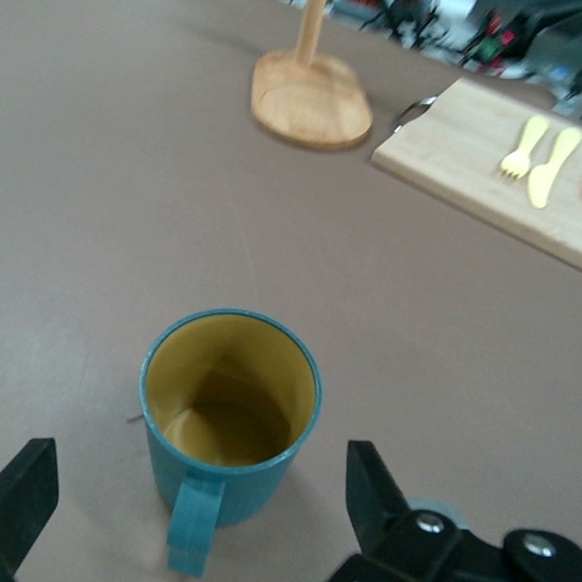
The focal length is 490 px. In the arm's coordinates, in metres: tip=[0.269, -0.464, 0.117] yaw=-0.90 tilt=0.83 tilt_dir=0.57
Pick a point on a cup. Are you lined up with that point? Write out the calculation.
Cup: at (230, 409)
Spot straight below the gripper: (196, 510)
Gap right in the image ≈ 0.021 m
Gap up in the image ≈ 0.086 m
Image right, in the arm's axes = (cos(yaw), sin(yaw)) = (cos(-0.90), sin(-0.90)) = (0.622, -0.783)
Image up, in the arm's axes = (-sin(yaw), cos(yaw)) = (0.783, 0.622)
Move = gap right · image right + gap up · image up = 0.021 · (0.622, -0.783) + 0.086 · (0.783, 0.622) = (0.080, 0.037) m
Target = tip + move = (0.269, -0.464) + (0.080, 0.037) = (0.349, -0.427) m
Length of the move = √(0.080² + 0.037²) = 0.088 m
Lined up (within 0.02 m)? 0.088 ≥ 0.02, so no
